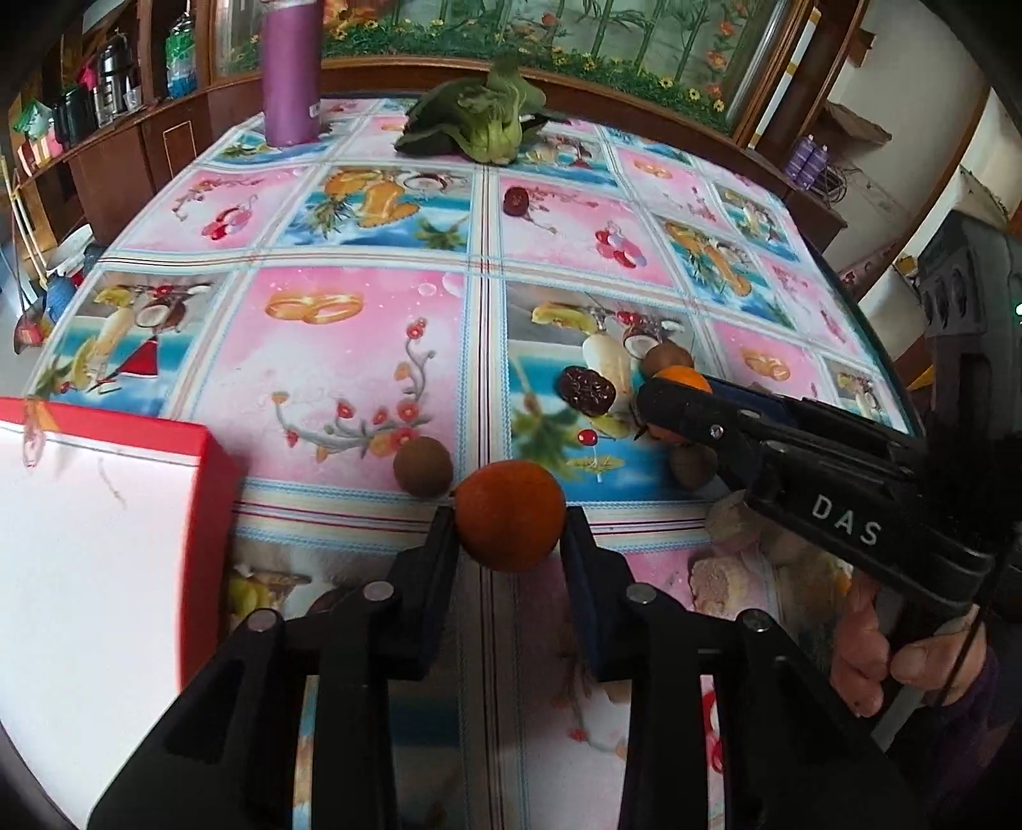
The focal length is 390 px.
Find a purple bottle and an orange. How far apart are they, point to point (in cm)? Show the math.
Purple bottle: at (796, 168), depth ~ 90.2 cm
Orange: at (509, 508), depth ~ 10.3 cm
Gap across the image ~ 141.5 cm
Depth gap = 90.2 - 10.3 = 79.9 cm
Total distance = sqrt(gap across the image**2 + depth gap**2) = sqrt(141.5**2 + 79.9**2) = 162.5 cm
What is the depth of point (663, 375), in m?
0.155
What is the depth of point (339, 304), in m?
0.181
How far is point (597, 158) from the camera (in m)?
0.357
